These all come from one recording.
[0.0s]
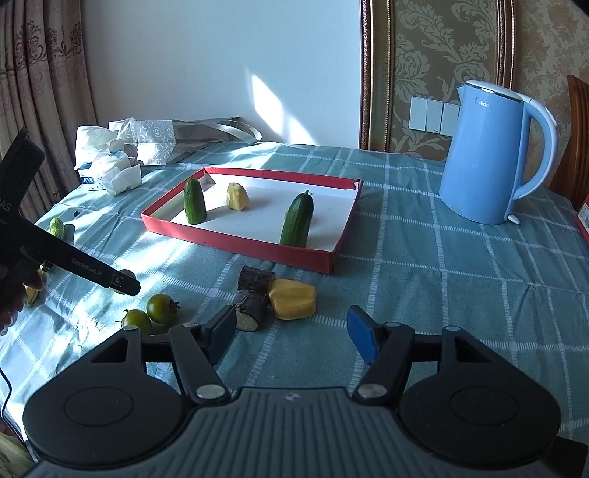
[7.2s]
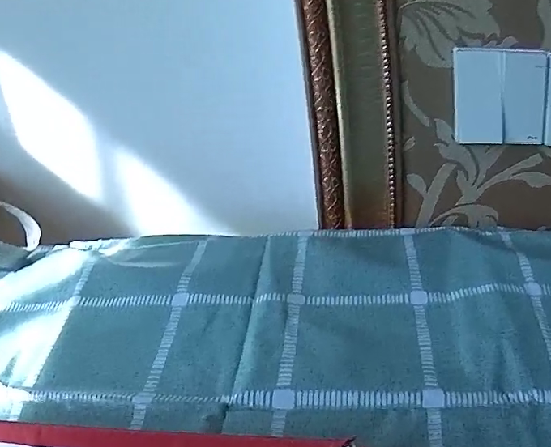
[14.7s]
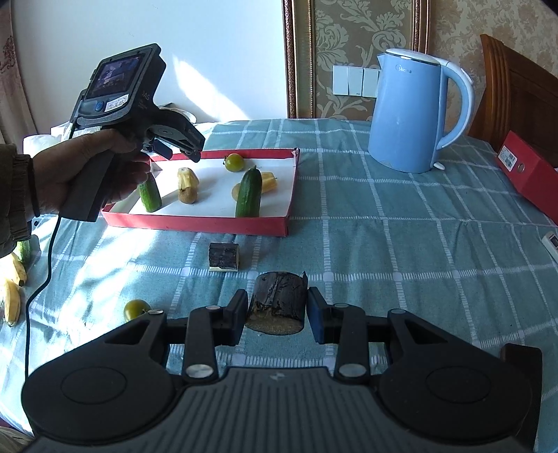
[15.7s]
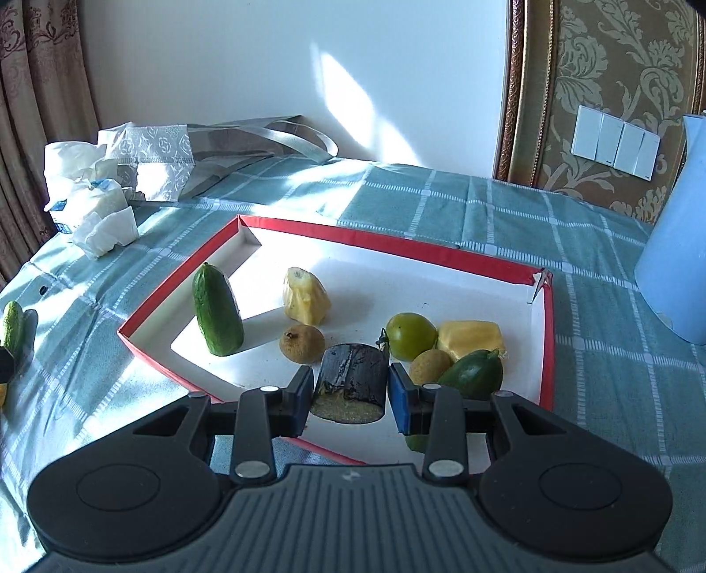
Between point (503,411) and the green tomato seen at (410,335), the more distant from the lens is the green tomato seen at (410,335).
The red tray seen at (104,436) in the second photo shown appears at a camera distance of 30.1 cm.
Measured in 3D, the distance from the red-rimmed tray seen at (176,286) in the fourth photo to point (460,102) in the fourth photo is 56.6 cm.
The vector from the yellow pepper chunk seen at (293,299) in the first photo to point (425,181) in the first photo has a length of 40.0 cm.
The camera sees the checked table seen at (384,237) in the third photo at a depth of 34.0 cm.
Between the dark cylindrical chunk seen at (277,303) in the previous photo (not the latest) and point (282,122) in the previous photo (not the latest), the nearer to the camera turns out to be the dark cylindrical chunk seen at (277,303) in the previous photo (not the latest).
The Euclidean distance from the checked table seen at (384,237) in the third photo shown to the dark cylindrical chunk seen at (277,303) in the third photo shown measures 26.2 cm.
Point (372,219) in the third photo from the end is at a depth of 58.2 cm.
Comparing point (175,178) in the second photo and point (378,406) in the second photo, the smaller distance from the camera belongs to point (378,406) in the second photo.
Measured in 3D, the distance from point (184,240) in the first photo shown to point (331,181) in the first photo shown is 25.6 cm.
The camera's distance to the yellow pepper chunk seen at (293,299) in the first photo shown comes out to 27.5 cm.
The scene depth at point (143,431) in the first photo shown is 3.9 cm.
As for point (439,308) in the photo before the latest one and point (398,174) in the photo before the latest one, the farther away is point (398,174) in the photo before the latest one.
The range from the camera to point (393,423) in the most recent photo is 19.9 cm.
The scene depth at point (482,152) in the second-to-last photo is 53.1 cm.
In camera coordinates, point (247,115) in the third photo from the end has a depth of 64.6 cm.
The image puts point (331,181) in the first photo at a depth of 45.3 cm.
